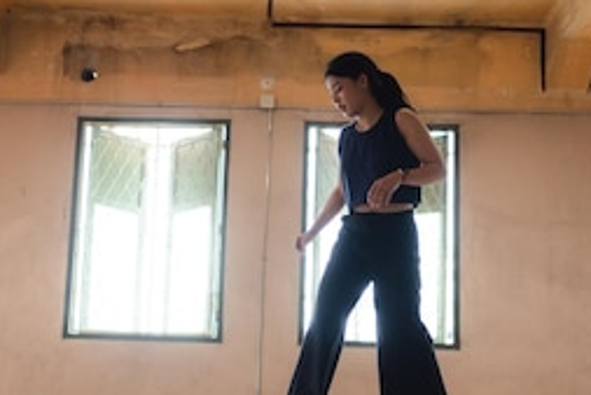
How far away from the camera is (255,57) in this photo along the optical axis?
671 cm

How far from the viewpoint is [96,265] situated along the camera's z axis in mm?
6261

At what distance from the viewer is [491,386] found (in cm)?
583

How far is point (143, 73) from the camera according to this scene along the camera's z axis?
6.67 meters

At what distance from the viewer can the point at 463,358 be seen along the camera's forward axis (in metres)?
5.89

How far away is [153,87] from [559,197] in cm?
363

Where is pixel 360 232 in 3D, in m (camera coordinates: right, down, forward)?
(0.26, 0.15, 2.95)

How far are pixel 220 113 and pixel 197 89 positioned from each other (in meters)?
0.29

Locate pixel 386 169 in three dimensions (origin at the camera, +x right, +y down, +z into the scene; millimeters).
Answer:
(356, -98, 2966)

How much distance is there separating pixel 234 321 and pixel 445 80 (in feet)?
9.12

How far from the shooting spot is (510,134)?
21.5ft

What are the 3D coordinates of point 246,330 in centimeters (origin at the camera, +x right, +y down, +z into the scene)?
(-41, 110, 594)

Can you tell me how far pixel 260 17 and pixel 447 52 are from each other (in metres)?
1.67

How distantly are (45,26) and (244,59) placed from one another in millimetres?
1801

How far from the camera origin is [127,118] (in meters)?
6.60

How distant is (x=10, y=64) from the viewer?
668cm

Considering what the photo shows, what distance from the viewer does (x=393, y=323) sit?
2.85m

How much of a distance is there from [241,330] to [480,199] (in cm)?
230
